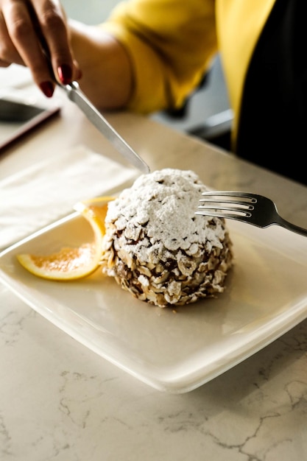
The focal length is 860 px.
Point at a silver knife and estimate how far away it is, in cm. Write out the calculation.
Pixel: (89, 105)
Edges: (27, 5), (142, 171)
Apparent span = √((142 − 27)² + (171 − 5)²) = 202 px
True span ≈ 14.7 cm
Distance = focal length × true span / apparent span = 860 × 14.7 / 202 = 62.6 cm
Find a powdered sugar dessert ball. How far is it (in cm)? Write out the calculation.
Pixel: (165, 241)
Edges: (135, 180), (196, 300)
Apparent span = √((196 − 135)² + (300 − 180)²) = 135 px
True span ≈ 8.6 cm
Distance = focal length × true span / apparent span = 860 × 8.6 / 135 = 54.8 cm
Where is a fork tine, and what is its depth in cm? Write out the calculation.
Pixel: (232, 194)
Edges: (202, 192), (257, 197)
Apparent span = √((257 − 202)² + (197 − 192)²) = 55 px
True span ≈ 3.7 cm
Distance = focal length × true span / apparent span = 860 × 3.7 / 55 = 57.9 cm
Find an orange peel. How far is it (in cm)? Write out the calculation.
Pixel: (73, 255)
Edges: (44, 277), (113, 197)
Apparent span = √((113 − 44)² + (277 − 197)²) = 106 px
True span ≈ 7.3 cm
Distance = focal length × true span / apparent span = 860 × 7.3 / 106 = 59.2 cm
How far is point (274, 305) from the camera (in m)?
0.550
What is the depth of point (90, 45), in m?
0.815
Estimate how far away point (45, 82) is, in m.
0.650
